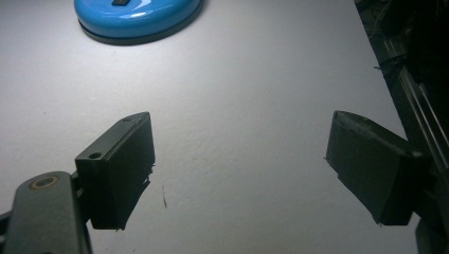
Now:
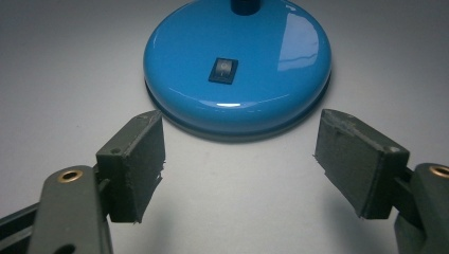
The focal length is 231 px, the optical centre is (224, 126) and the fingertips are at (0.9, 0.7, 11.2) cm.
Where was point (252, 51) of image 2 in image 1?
out of view
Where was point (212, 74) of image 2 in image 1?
[115, 0]
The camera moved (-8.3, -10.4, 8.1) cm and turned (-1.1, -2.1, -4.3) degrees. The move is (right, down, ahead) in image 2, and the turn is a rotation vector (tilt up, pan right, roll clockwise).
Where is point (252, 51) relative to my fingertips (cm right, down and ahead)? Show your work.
Match in image 1: out of view, so can't triangulate
Depth ≈ 16.0 cm
Right of the camera = (x − centre x) × depth ÷ focal length = (252 − 224) × 16.0 ÷ 231 = 1.9 cm
Down from the camera = (y − centre y) × depth ÷ focal length = (51 − 126) × 16.0 ÷ 231 = -5.2 cm
Offset = (right, down, depth) − fingertips = (1.9, -5.2, 16.0) − (0.9, 0.7, 11.2) = (1.0, -5.9, 4.8) cm
If I closed now, would that point be between the fingertips? no
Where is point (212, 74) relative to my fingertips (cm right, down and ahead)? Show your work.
Match in image 1: (115, 0)
Lens distortion: small
Corrected for the turn = (115, 0) rotated by (1.1, 2.1, 4.3) degrees = (134, -11)
Shift in y = -11 − 74 = -85 px
Pixels from centre = -11 − 126 = -137 px
Depth = (focal length × move down − pixels from centre × move ahead) ÷ shift = (231 × (-10.4) − (-137) × 8.1) ÷ (-85) = (-2402.4 − (-1109.7)) ÷ (-85) = -1292.7 ÷ (-85) = 15.2 cm
Right of the camera = (x − centre x) × depth ÷ focal length = (212 − 224) × 15.2 ÷ 231 = -0.8 cm
Down from the camera = (y − centre y) × depth ÷ focal length = (74 − 126) × 15.2 ÷ 231 = -3.4 cm
Offset = (right, down, depth) − fingertips = (-0.8, -3.4, 15.2) − (0.9, 0.7, 11.2) = (-1.7, -4.1, 4.0) cm
If I closed now, would that point be between the fingertips? no
